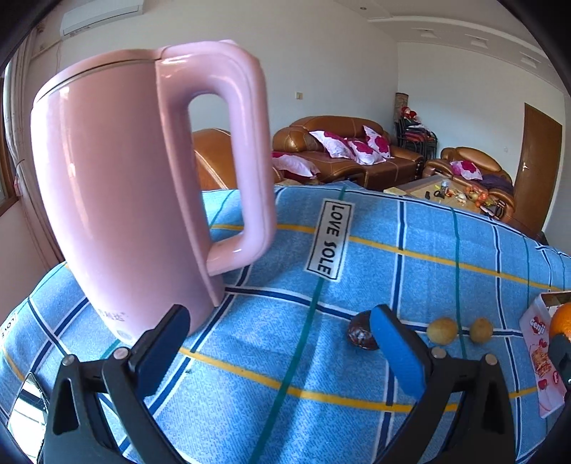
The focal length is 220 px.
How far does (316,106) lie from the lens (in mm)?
2299

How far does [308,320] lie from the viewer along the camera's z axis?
0.173m

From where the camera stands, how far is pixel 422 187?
1.398 metres

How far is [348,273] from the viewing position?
0.202m

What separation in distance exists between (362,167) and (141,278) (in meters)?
2.076

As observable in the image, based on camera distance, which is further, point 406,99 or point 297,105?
point 406,99

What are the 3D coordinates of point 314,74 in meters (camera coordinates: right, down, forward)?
(0.433, -2.067, 2.049)

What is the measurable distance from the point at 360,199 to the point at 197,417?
268 mm

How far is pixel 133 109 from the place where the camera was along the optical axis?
3.14 inches

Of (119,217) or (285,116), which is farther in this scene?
(285,116)

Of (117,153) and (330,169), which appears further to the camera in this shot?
(330,169)

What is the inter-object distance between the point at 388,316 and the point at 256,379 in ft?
0.322

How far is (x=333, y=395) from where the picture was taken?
118 millimetres

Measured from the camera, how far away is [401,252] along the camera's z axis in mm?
206

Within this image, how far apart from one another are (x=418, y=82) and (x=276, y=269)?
15.138ft

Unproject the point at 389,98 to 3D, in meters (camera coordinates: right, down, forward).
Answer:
(2.009, -2.649, 2.944)

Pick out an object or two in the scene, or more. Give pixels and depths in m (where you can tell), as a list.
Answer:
- tall pink kettle (121, 199): 0.097 m
- held orange (560, 319)
- dark wrinkled fruit (360, 334): 0.143 m

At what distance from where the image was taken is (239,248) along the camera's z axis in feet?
0.527
